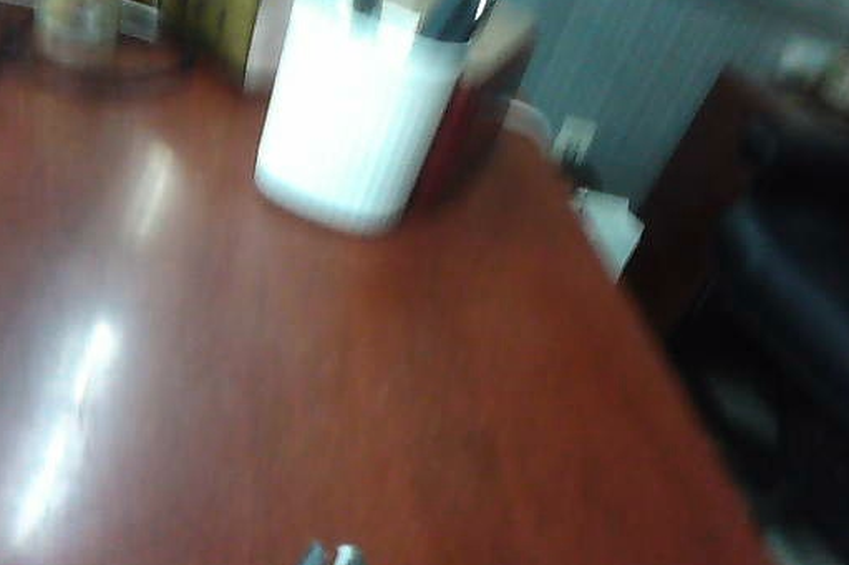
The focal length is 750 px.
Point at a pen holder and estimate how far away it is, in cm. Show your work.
Location: (363, 88)
Opposite edges: (273, 93), (432, 134)
Span in pixels = sqrt((432 - 273)^2 + (134 - 93)^2) = 164 px
Physical span: about 8.4 cm
Depth = focal length * physical span / span in pixels = 750 * 8.4 / 164 = 38.4 cm
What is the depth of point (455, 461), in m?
0.284
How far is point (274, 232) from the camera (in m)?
0.374
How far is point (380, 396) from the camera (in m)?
0.300
